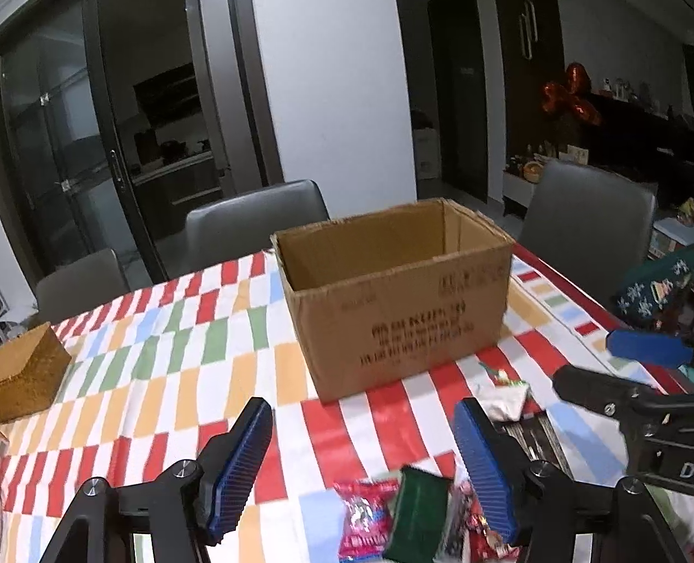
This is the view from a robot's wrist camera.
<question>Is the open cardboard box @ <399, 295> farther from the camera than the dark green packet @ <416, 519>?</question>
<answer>Yes</answer>
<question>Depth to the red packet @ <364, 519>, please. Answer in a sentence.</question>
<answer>It's about 21.8cm away.</answer>
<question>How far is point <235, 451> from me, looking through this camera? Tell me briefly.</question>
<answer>8.3cm or so.</answer>
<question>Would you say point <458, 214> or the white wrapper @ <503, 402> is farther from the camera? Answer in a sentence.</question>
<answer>I think point <458, 214>.</answer>
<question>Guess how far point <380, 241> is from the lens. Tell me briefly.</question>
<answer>Maybe 43.7cm.</answer>
